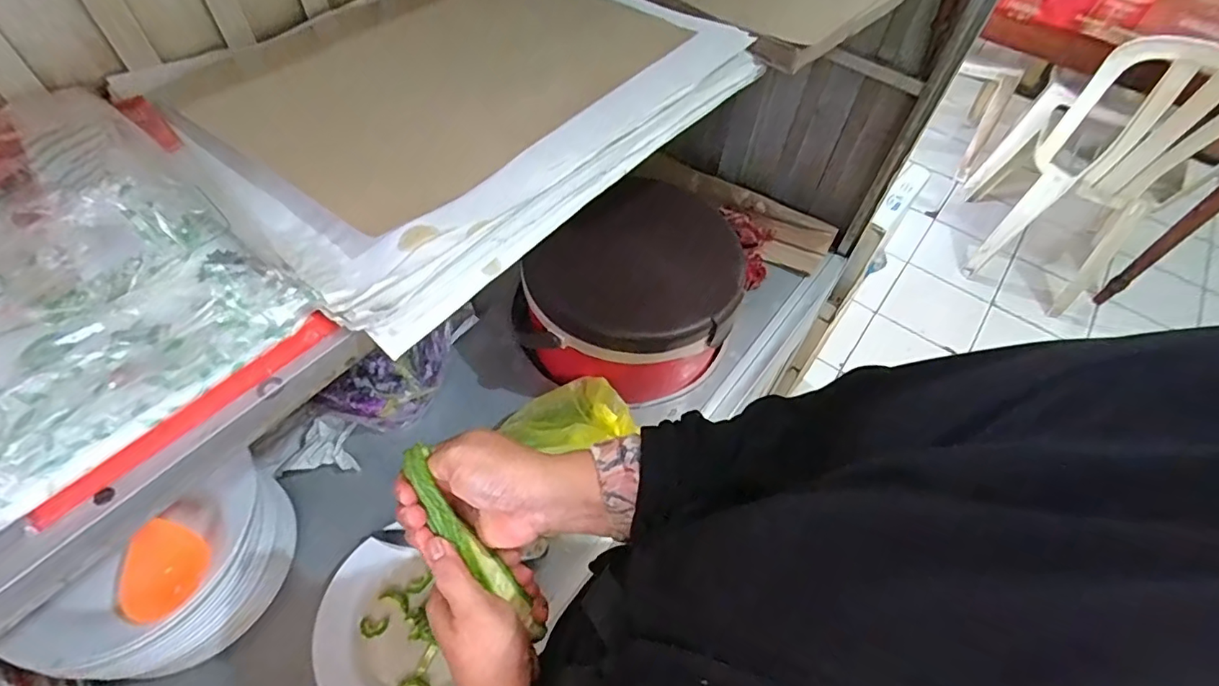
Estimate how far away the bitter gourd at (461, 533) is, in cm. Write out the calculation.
Endpoints: (406, 449), (535, 641)
Physical size ≈ 16.2 cm
Size in pixels = sqrt((535 - 406)^2 + (641 - 449)^2) = 231 px
Focal length ≈ 550 px
Depth = focal length * physical size / size in pixels = 550 * 16.2 / 231 = 38.6 cm
